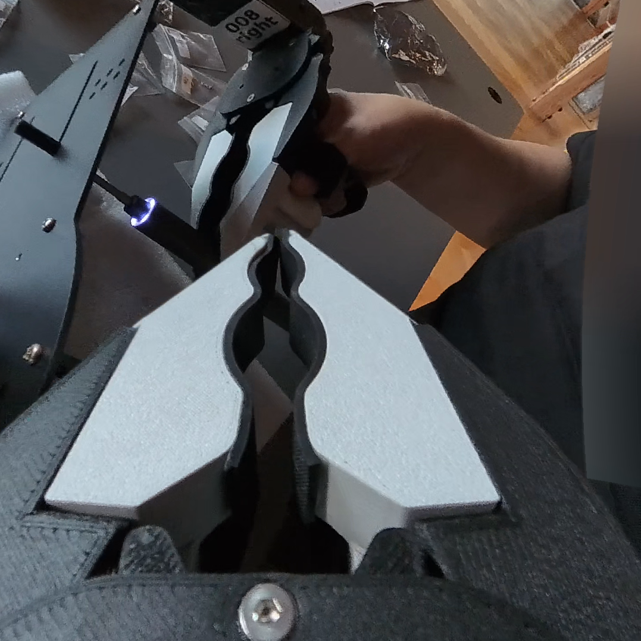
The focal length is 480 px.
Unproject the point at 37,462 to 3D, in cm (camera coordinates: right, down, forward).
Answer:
(-4.2, 2.0, 6.9)

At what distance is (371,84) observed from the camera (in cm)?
57.1

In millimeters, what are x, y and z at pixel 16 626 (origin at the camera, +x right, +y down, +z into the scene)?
(-32, 31, 50)

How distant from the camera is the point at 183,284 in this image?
303mm

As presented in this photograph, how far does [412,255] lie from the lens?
1.573 feet

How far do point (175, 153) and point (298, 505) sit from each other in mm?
257

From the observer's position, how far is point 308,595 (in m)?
0.06

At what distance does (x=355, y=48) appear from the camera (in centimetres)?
58.7

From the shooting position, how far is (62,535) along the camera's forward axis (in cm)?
6.2

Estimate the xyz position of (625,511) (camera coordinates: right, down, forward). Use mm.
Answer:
(117, 72, 204)

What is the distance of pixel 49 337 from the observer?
108 millimetres

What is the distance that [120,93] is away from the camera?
0.17m

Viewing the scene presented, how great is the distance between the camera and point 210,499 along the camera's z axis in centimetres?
7.2

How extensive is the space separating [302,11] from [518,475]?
29.8 cm
